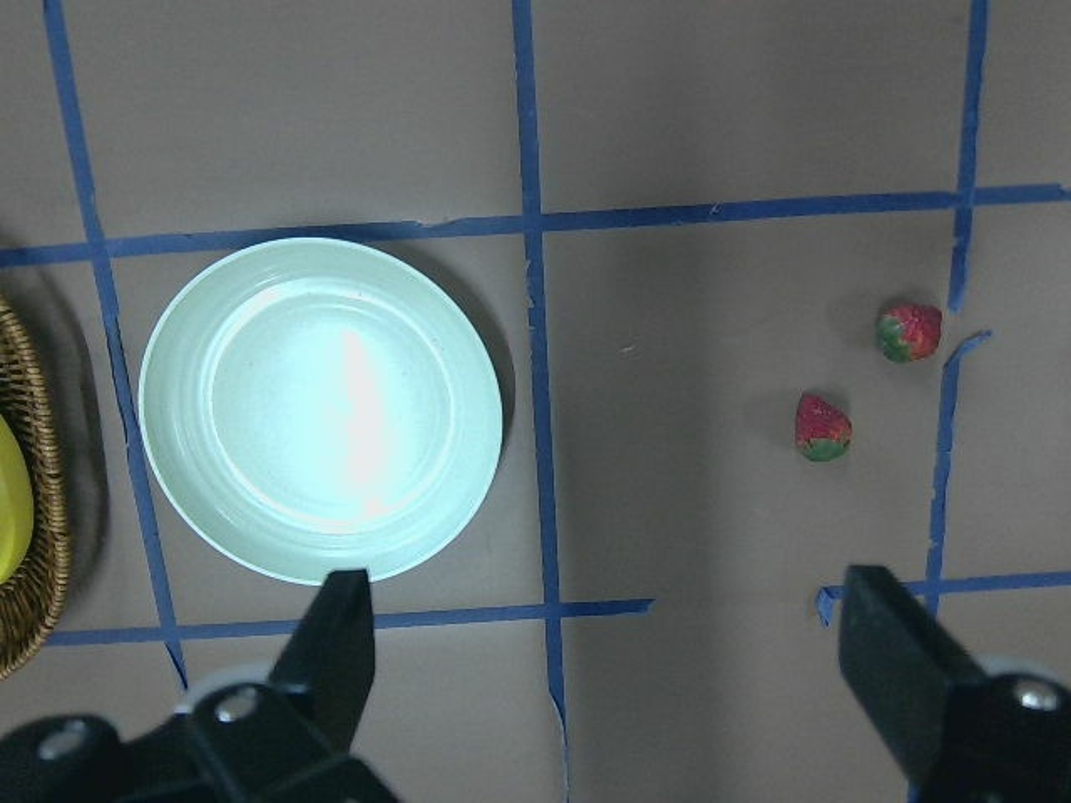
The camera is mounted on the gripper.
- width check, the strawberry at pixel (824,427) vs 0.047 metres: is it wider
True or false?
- false
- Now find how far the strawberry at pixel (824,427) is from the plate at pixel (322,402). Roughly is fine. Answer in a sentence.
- That's roughly 0.28 metres.
